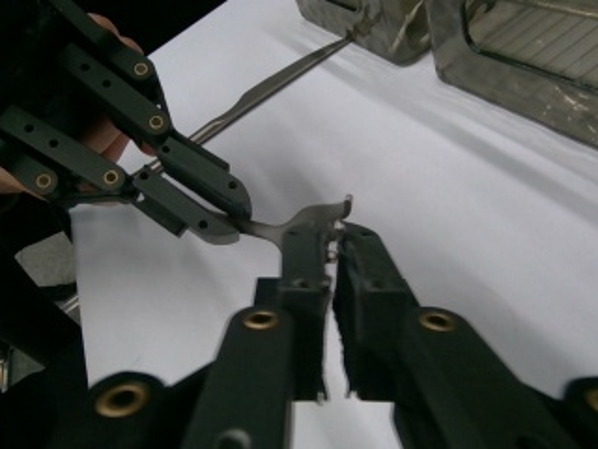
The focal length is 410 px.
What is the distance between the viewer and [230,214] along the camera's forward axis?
0.485 feet

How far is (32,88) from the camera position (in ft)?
0.480

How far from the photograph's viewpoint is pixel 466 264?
0.568 feet

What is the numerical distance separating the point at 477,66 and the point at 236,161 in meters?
0.158

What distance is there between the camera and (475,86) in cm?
22.1

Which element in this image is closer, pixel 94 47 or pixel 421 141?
pixel 94 47

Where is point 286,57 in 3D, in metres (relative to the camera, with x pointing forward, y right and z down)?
(0.339, -0.011, -0.140)

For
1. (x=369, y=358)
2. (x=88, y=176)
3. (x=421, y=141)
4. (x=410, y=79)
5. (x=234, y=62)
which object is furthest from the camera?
(x=234, y=62)

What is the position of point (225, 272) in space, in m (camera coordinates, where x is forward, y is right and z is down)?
(0.226, -0.042, 0.027)

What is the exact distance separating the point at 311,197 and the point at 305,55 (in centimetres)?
15.5

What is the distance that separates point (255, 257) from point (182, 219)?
3.49 inches

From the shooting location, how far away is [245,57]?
37.1 centimetres

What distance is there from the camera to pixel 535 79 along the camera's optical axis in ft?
0.595

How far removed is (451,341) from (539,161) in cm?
15.7

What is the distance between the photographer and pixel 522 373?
0.142 m

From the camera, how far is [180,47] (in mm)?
450

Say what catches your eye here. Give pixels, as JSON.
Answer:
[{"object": "tines", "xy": [320, 219]}]

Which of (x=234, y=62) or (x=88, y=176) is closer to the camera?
(x=88, y=176)
